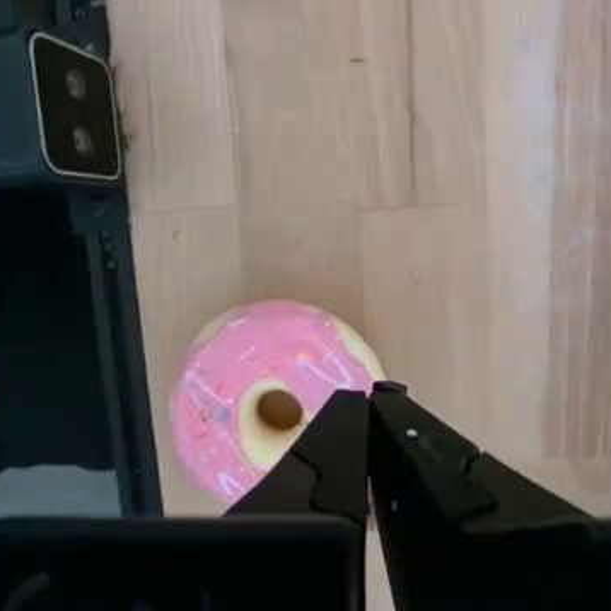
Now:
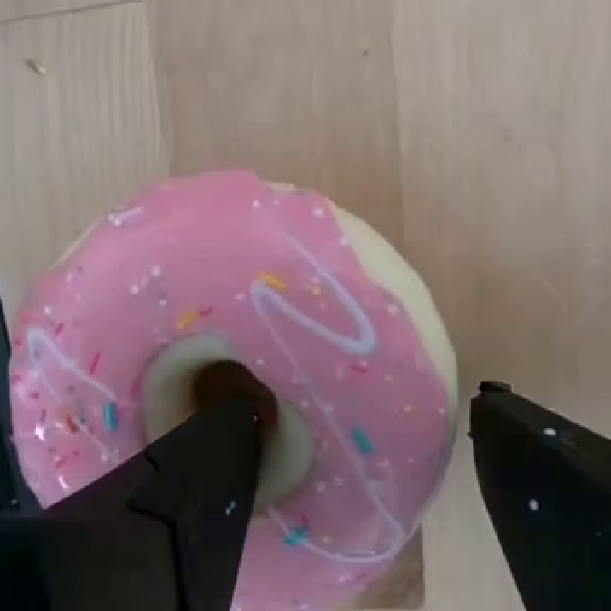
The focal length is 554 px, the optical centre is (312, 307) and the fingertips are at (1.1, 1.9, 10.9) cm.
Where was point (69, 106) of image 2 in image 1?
[193, 255]
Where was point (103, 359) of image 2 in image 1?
[223, 387]
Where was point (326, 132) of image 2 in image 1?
[328, 275]
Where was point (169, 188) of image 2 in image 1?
[256, 308]
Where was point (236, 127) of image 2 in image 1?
[282, 269]
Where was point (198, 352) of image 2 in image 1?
[268, 385]
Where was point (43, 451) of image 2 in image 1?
[189, 432]
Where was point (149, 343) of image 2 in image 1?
[246, 381]
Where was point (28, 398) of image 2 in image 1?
[183, 406]
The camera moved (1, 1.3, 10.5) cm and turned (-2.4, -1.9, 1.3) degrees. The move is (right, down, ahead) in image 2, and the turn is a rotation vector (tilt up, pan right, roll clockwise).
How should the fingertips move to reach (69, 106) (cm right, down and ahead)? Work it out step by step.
In image 1: (193, 255)
Lens distortion: small
With the camera's turn undone = (193, 255) rotated by (2.4, 1.9, -1.3) degrees = (210, 234)
Shift in x = 210 - 69 = 141 px
Pixels from centre = 210 - 312 = -102 px
Depth = (focal length × move right - pixels from centre × move ahead) / shift = (554 × 1 - (-102) × 10.5) / 141 = (554 - (-1071)) / 141 = 1625 / 141 = 11.5 cm
Right of the camera = (x - centre x) × depth / focal length = (69 - 312) × 11.5 / 554 = -5.0 cm
Down from the camera = (y - centre y) × depth / focal length = (106 - 307) × 11.5 / 554 = -4.2 cm
Offset = (right, down, depth) - fingertips = (-5.0, -4.2, 11.5) - (1.1, 1.9, 10.9) = (-6.1, -6.1, 0.6) cm
Between the fingers? no
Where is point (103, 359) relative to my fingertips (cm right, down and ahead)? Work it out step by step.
In image 1: (223, 387)
Lens distortion: small
With the camera's turn undone = (223, 387) rotated by (2.4, 1.9, -1.3) degrees = (244, 365)
Shift in x = 244 - 103 = 141 px
Pixels from centre = 244 - 312 = -68 px
Depth = (focal length × move right - pixels from centre × move ahead) / shift = (554 × 1 - (-68) × 10.5) / 141 = (554 - (-714)) / 141 = 1268 / 141 = 9.0 cm
Right of the camera = (x - centre x) × depth / focal length = (103 - 312) × 9.0 / 554 = -3.4 cm
Down from the camera = (y - centre y) × depth / focal length = (359 - 307) × 9.0 / 554 = 0.8 cm
Offset = (right, down, depth) - fingertips = (-3.4, 0.8, 9.0) - (1.1, 1.9, 10.9) = (-4.5, -1.1, -1.9) cm
Between the fingers? maybe
